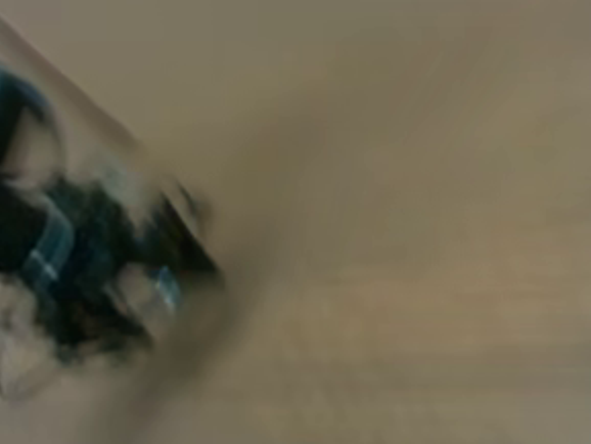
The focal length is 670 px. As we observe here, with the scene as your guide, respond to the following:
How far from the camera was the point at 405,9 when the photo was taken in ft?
2.316

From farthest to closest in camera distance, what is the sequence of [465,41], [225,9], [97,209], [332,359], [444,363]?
[225,9] → [465,41] → [97,209] → [332,359] → [444,363]

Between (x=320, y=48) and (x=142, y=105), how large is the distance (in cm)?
34.5

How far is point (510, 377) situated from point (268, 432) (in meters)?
0.171

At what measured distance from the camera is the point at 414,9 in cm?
68.8

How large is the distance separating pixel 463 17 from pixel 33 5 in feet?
2.046

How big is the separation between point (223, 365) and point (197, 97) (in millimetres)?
546

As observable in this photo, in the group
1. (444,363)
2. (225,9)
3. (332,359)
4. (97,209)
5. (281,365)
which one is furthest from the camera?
(225,9)

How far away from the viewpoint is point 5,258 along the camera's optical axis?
474 mm

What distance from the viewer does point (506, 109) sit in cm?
45.9

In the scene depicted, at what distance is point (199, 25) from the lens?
0.863m

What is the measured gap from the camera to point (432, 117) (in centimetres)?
52.4

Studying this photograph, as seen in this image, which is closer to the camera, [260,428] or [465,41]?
[260,428]

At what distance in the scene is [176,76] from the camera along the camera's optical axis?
957mm

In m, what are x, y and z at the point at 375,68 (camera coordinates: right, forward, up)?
(0.081, 0.663, 0.150)

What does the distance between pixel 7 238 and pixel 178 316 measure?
0.602 feet

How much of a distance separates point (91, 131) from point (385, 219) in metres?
0.821

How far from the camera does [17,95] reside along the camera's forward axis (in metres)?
0.470

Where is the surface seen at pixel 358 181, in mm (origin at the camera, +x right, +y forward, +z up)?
(53, 541, 33)

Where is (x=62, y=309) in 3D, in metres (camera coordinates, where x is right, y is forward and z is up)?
(-0.172, 0.519, -0.067)

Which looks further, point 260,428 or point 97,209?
point 97,209

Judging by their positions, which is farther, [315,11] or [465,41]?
[315,11]

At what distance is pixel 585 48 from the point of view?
440 millimetres
